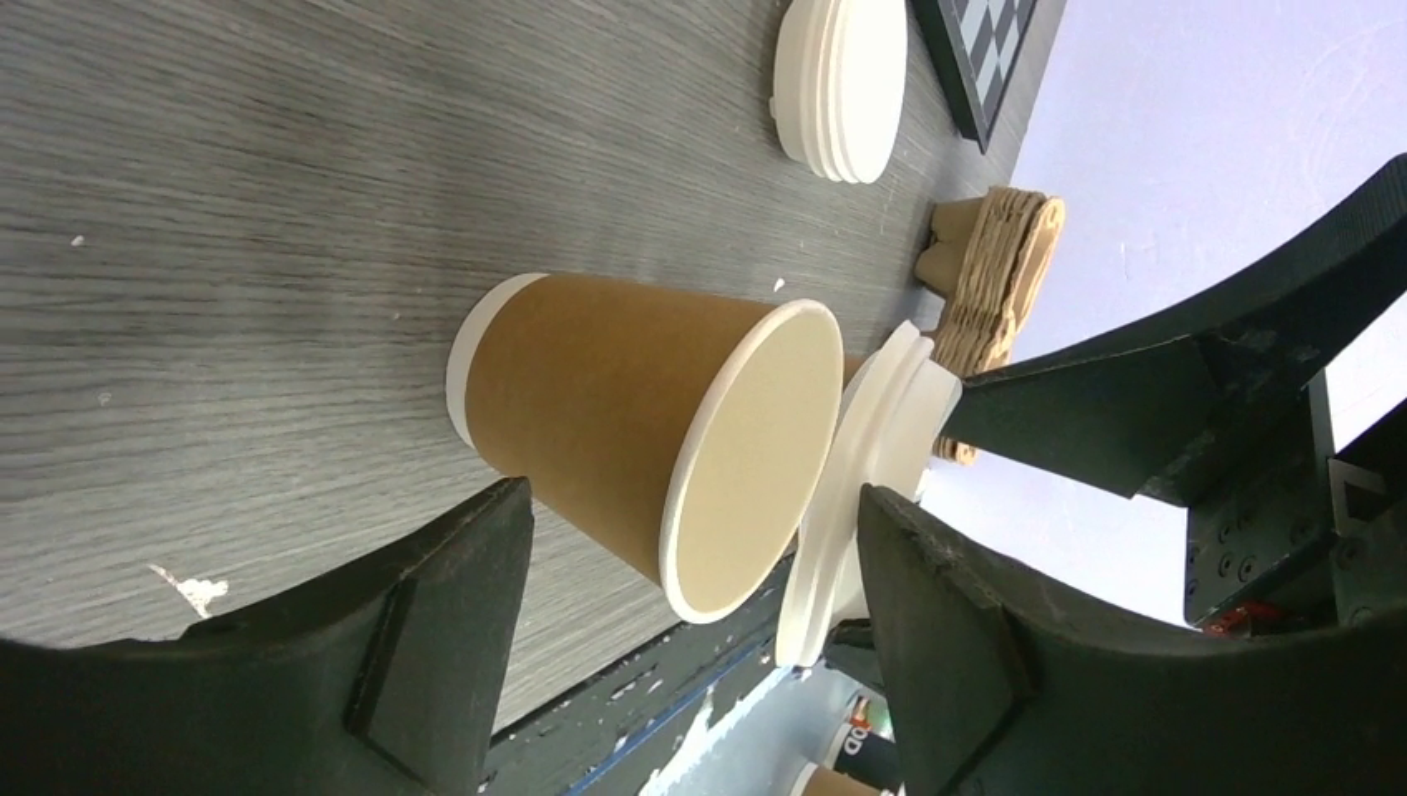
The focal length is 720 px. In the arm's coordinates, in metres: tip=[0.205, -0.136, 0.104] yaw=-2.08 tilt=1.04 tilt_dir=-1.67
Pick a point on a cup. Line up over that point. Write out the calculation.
Cup: pixel (642, 393)
Spot straight below the gripper: (664, 477)
Gap right in the picture ≈ 0.012 m (as if seen from straight overhead; perspective puts the point's pixel left of the landing spot)
Gap up in the picture ≈ 0.010 m
Picture right, in the arm's axes = (cos(yaw), sin(yaw)) = (cos(-2.08), sin(-2.08)) = (-0.487, -0.873)
Picture up, in the arm's axes = (-sin(yaw), cos(yaw)) = (0.873, -0.487)
Move = gap right × picture right + gap up × picture up = 0.012 × (-0.487, -0.873) + 0.010 × (0.873, -0.487) = (0.003, -0.015) m
Goal = tip + move = (0.205, -0.136) + (0.003, -0.015) = (0.208, -0.151) m
Length of the move = √(0.003² + (-0.015)²) = 0.015 m
Lined up before moving (within 0.02 m)? 0.015 < 0.02, so yes
